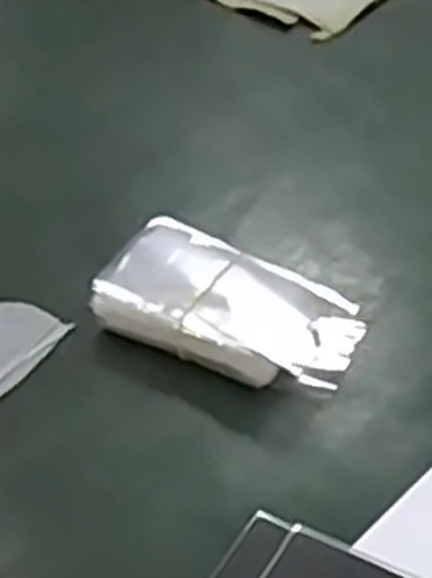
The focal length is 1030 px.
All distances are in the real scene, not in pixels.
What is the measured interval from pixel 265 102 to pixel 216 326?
0.207m

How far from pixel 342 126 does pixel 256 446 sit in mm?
242

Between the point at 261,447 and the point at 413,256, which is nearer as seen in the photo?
the point at 261,447

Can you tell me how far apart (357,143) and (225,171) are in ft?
0.275

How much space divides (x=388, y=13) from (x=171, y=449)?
0.403m

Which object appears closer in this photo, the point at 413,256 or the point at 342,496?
the point at 342,496

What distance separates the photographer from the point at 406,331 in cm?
52.4

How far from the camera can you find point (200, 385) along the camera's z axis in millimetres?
512

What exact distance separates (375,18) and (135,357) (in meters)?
0.351

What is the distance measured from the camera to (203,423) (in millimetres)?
497

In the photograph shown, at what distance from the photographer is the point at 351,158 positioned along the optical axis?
24.62 inches

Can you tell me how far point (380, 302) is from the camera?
21.17 inches

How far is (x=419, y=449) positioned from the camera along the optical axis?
18.57 inches

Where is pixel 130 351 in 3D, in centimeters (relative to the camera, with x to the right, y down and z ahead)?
(-4.3, 3.2, 53.0)

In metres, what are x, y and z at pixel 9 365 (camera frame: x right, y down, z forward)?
(-0.105, 0.040, 0.534)

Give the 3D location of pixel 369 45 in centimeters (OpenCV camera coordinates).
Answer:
(10.6, -16.6, 72.4)

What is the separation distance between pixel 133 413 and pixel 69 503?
5.8cm

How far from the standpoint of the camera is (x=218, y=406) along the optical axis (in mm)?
503

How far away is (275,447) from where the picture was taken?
0.487 meters

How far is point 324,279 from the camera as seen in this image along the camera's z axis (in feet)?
1.787
